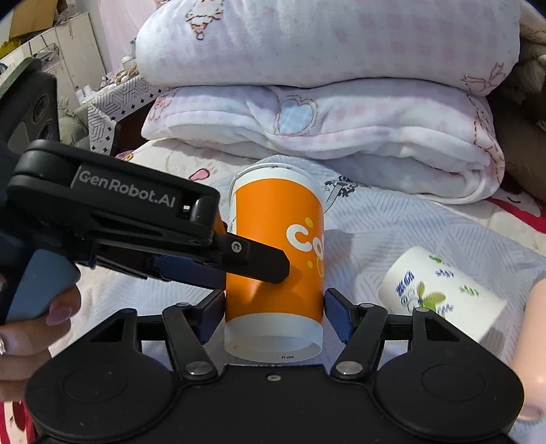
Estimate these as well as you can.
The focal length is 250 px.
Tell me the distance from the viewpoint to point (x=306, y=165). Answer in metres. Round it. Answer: The depth is 0.32 metres.
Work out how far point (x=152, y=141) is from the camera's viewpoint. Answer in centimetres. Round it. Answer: That's 53 centimetres.
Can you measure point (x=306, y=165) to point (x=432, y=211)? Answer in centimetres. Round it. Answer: Straight line: 17 centimetres.
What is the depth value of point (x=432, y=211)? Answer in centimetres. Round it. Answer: Depth: 23 centimetres.
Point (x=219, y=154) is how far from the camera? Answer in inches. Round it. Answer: Around 17 inches.
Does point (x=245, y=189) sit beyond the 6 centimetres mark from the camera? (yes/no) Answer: Yes
